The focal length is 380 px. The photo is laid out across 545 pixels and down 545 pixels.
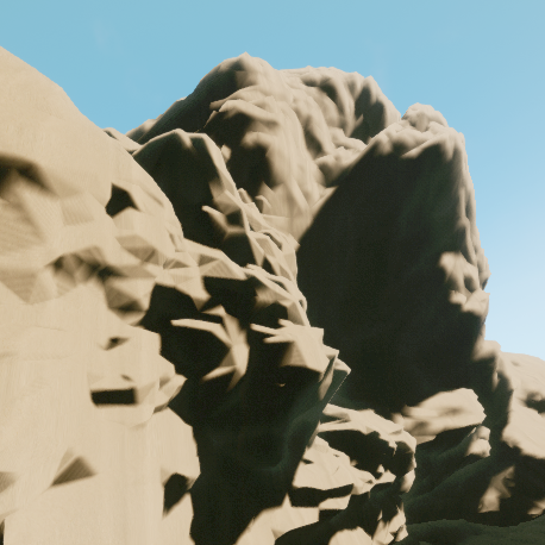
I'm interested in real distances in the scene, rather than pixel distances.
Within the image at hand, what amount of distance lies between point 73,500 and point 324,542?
12.5m

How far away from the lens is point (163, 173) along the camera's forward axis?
1374 centimetres

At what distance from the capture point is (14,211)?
21.3ft

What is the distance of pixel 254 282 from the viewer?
477 inches

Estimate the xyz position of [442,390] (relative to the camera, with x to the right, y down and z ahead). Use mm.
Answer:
(11978, 8343, 26644)

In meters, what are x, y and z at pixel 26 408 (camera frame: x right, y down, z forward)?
(-3.81, 2.12, 5.89)

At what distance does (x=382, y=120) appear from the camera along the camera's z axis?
110 ft

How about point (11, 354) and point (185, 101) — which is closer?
point (11, 354)

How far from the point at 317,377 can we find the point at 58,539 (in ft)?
25.6

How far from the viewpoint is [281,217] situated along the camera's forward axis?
21.6 meters

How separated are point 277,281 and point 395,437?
12.7m

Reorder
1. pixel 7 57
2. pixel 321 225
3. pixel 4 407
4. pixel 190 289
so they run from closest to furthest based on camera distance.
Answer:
pixel 4 407
pixel 7 57
pixel 190 289
pixel 321 225

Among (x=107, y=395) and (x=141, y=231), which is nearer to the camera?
(x=107, y=395)

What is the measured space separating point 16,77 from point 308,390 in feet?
35.9

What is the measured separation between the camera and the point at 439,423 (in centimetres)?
2416

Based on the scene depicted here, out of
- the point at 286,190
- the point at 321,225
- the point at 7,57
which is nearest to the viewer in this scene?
the point at 7,57

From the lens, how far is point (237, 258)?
16.2m

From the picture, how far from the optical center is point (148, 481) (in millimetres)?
8085

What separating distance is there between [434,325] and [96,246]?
87.5ft

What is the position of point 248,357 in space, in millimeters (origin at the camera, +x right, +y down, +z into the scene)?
(-739, 2614, 11659)

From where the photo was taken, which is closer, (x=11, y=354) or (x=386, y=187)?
(x=11, y=354)

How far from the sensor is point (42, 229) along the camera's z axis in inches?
280

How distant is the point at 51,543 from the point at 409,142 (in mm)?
28361
